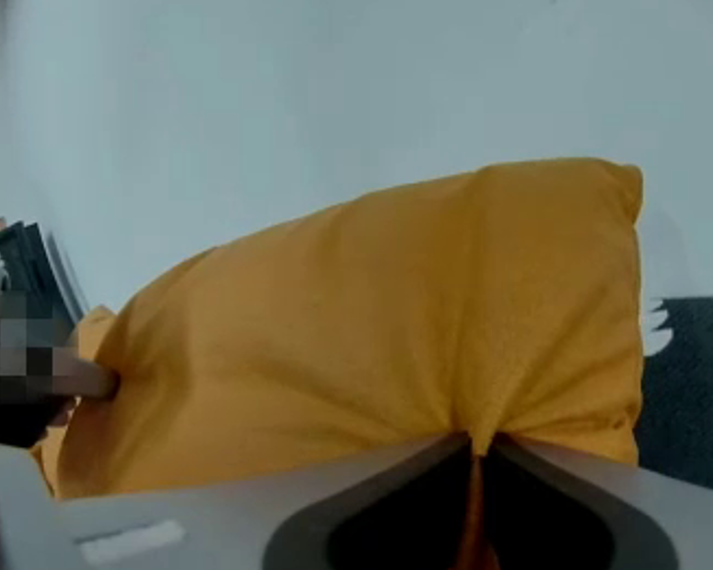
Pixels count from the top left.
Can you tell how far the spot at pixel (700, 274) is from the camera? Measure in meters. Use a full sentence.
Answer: The distance from the camera to the spot at pixel (700, 274) is 0.166m.
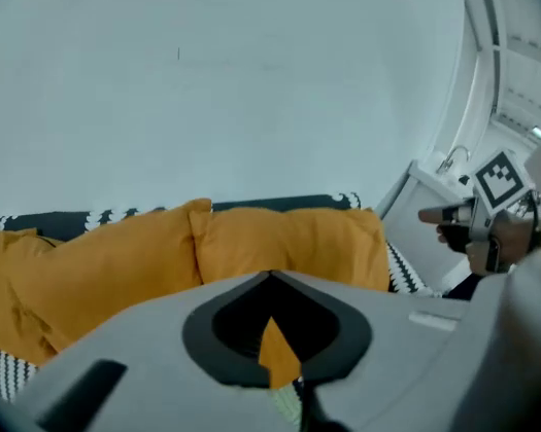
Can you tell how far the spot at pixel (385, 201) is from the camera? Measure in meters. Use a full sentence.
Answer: The distance from the camera to the spot at pixel (385, 201) is 0.702m.
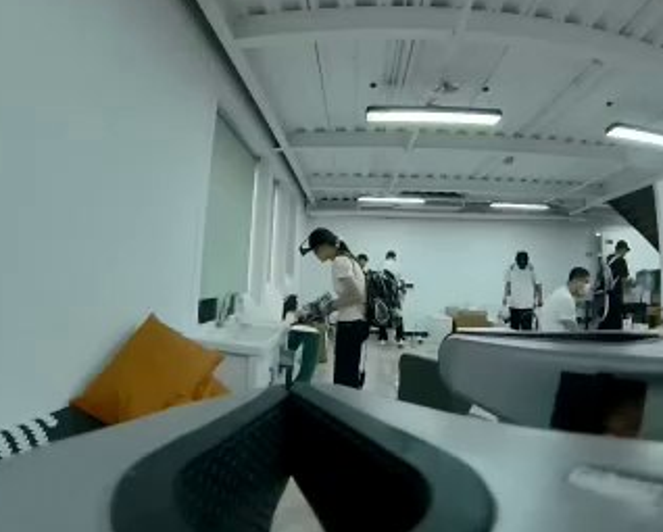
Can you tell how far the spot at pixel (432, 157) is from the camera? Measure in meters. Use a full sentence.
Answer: The distance from the camera to the spot at pixel (432, 157) is 4.029m.
